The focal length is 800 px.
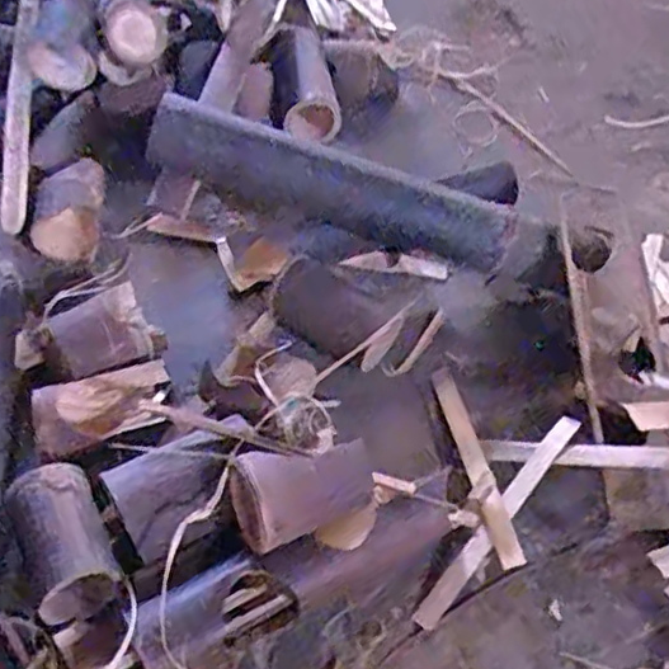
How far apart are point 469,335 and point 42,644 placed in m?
0.493

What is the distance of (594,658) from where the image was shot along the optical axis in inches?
24.91

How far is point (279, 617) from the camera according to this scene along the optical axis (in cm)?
61.8

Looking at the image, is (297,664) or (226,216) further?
(226,216)

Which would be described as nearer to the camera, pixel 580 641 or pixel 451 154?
pixel 580 641

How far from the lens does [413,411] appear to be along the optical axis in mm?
773

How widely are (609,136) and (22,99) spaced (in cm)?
75.3

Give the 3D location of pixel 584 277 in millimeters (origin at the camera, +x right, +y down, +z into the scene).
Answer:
(250, -57, 798)

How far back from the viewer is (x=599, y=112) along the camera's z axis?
43.38 inches

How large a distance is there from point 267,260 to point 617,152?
0.509 m

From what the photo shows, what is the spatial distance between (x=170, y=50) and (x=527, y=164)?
0.472 metres

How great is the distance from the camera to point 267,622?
614 mm

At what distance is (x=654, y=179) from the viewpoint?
1.030 metres

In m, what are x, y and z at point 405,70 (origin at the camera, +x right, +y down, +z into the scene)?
(0.098, -0.362, 1.097)

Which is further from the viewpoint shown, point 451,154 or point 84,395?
point 451,154

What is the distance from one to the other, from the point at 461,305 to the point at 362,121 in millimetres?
364

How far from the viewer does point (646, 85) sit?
1.142 meters

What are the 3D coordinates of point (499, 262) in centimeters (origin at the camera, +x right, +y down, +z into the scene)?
(17.4, -7.6, 83.9)

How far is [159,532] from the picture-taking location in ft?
2.096

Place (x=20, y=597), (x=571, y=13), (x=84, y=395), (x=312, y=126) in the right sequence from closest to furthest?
(x=20, y=597), (x=84, y=395), (x=312, y=126), (x=571, y=13)

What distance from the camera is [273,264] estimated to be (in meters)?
0.863

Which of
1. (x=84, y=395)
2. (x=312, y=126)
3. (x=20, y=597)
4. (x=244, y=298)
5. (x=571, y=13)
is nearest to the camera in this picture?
(x=20, y=597)

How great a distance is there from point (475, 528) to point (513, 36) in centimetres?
81.5
